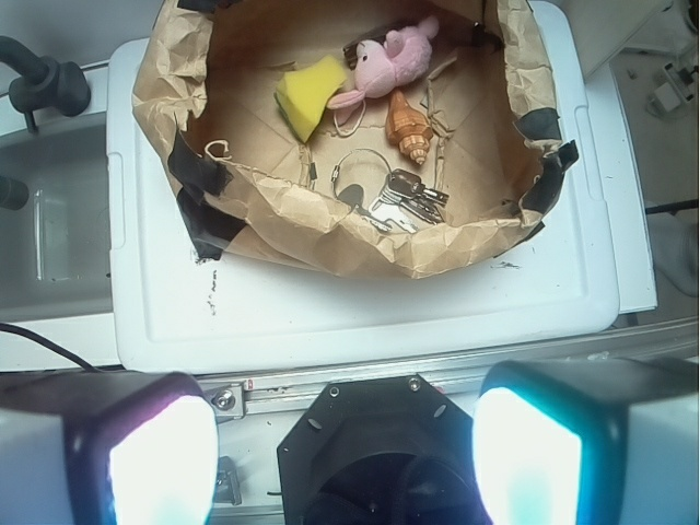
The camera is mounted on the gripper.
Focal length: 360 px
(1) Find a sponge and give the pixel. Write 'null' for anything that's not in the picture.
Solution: x=308, y=92
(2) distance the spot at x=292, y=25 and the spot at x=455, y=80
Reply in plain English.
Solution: Straight-line distance, the spot at x=292, y=25 to the spot at x=455, y=80: 14.7 cm.
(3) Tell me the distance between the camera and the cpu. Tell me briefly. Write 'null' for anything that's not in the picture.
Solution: null
